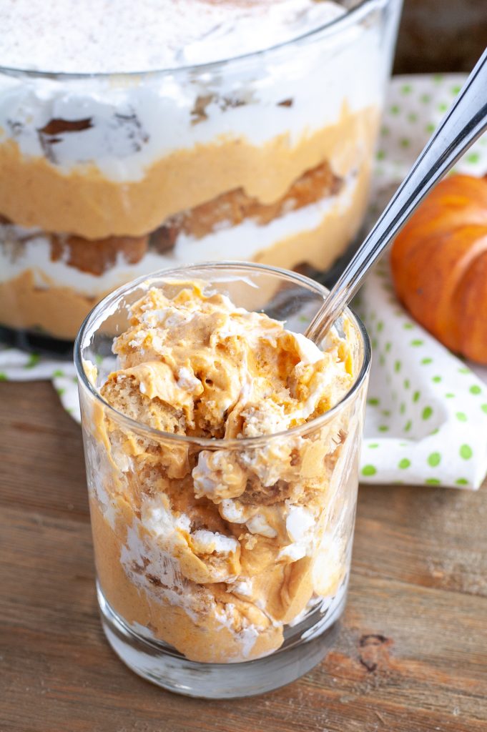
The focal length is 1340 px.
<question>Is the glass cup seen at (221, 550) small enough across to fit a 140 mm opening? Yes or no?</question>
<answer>Yes.</answer>
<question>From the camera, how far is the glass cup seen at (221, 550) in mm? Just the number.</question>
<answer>368</answer>
